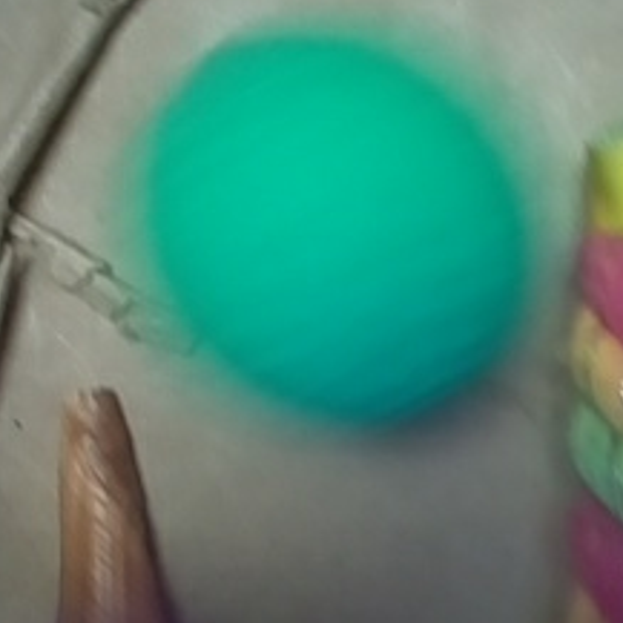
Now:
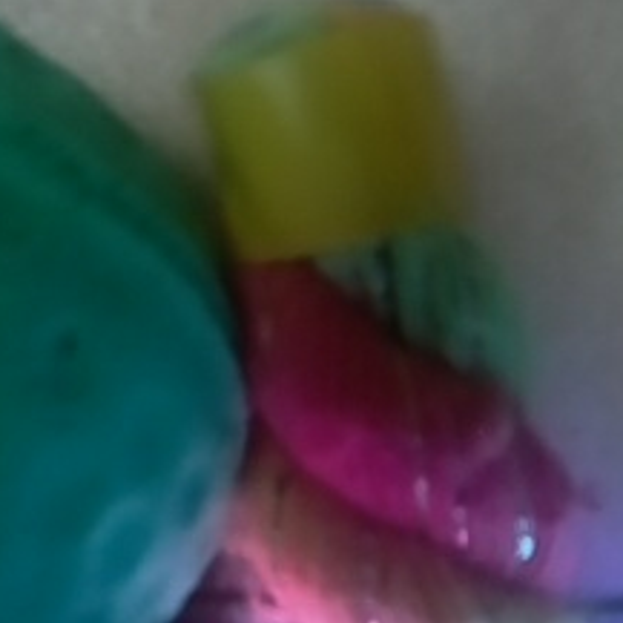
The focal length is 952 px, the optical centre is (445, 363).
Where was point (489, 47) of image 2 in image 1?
out of view
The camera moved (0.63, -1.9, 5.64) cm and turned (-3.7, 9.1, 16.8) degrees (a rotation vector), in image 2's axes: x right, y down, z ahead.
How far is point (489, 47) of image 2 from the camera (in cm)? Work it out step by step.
Match in image 1: out of view, so can't triangulate
Estimated depth ≈ 5.4 cm
